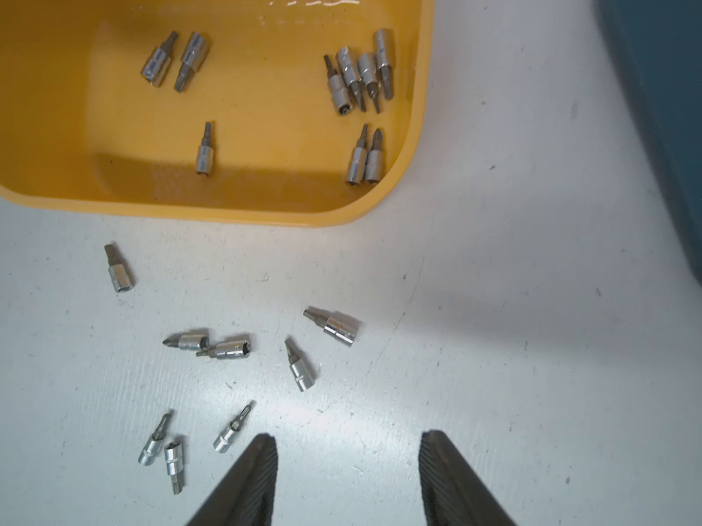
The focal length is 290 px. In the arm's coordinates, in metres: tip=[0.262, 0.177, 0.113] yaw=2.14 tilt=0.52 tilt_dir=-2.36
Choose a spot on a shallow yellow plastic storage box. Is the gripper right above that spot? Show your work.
Shallow yellow plastic storage box: at (79, 139)
Where the gripper would land: (346, 359)
Gap right in the image ≈ -0.194 m
Gap up in the image ≈ 0.144 m
Image right, in the arm's axes = (cos(yaw), sin(yaw)) = (cos(2.14), sin(2.14)) = (-0.539, 0.842)
Image up, in the arm's axes = (-sin(yaw), cos(yaw)) = (-0.842, -0.539)
Move = gap right · image right + gap up · image up = -0.194 · (-0.539, 0.842) + 0.144 · (-0.842, -0.539) = (-0.017, -0.241) m
New position = tip + move = (0.262, 0.177) + (-0.017, -0.241) = (0.245, -0.064) m
Length of the move = √((-0.017)² + (-0.241)²) = 0.242 m
Lined up (within 0.02 m)? 0.242 ≥ 0.02, so no
